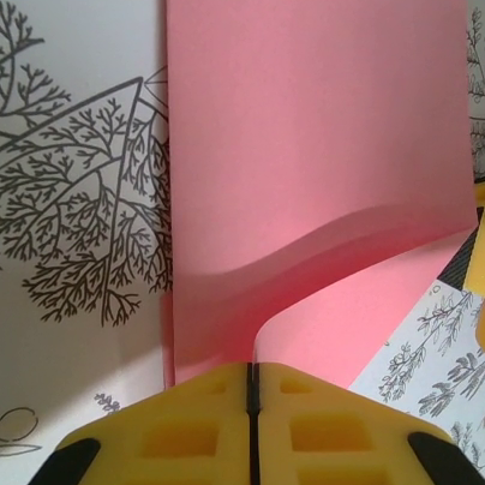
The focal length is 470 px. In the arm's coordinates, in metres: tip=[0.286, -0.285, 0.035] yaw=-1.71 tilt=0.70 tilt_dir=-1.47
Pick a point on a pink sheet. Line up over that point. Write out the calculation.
Pink sheet: at (318, 69)
Spot straight below the gripper: (204, 348)
Gap right in the image ~ 0.034 m
Gap up in the image ~ 0.060 m
Image right, in the arm's axes = (cos(yaw), sin(yaw)) = (cos(-1.71), sin(-1.71)) = (-0.139, -0.990)
Image up, in the arm's axes = (-sin(yaw), cos(yaw)) = (0.990, -0.139)
Move = gap right * image right + gap up * image up = 0.034 * (-0.139, -0.990) + 0.060 * (0.990, -0.139) = (0.055, -0.042) m
Target = tip + move = (0.286, -0.285) + (0.055, -0.042) = (0.341, -0.327) m
Length of the move = sqrt(0.055**2 + (-0.042)**2) = 0.069 m
Already lined up (within 0.02 m)? 0.069 >= 0.02, so no
